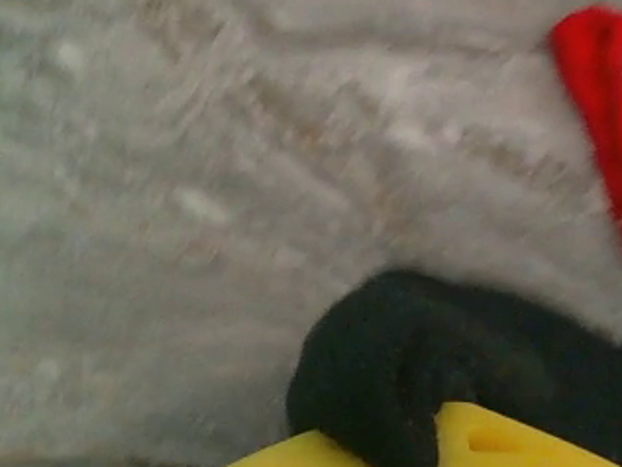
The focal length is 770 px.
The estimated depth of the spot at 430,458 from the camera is 7.6 cm.
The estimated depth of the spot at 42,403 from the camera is 38.1 cm.
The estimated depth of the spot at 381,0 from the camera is 54.4 cm.
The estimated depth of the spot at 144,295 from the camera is 41.5 cm.
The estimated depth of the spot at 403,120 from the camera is 51.7 cm.
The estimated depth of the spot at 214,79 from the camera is 47.1 cm.
